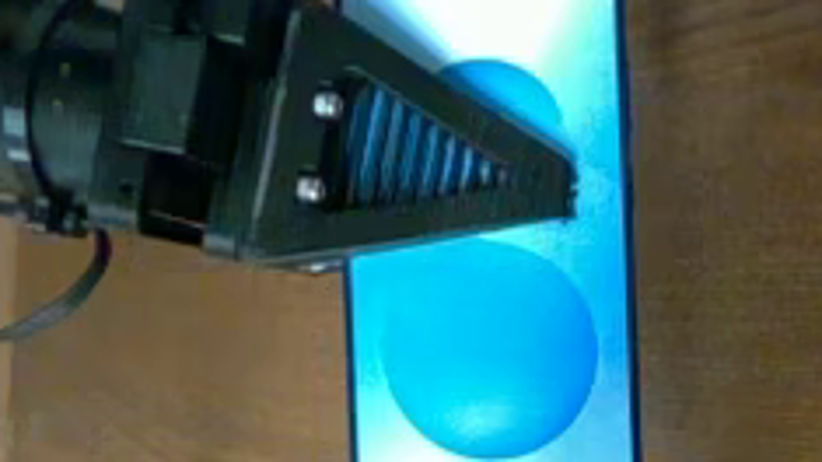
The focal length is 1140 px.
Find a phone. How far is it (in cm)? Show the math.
Position in the image: (491, 320)
Edge pixels: (349, 263), (632, 253)
Apparent size = √((632 − 349)² + (263 − 253)²) = 283 px
Physical size ≈ 7.1 cm
Depth = focal length × physical size ÷ apparent size = 1140 × 7.1 ÷ 283 = 28.6 cm
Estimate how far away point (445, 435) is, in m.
0.283
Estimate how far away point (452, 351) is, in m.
0.283
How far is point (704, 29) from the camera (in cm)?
33.5
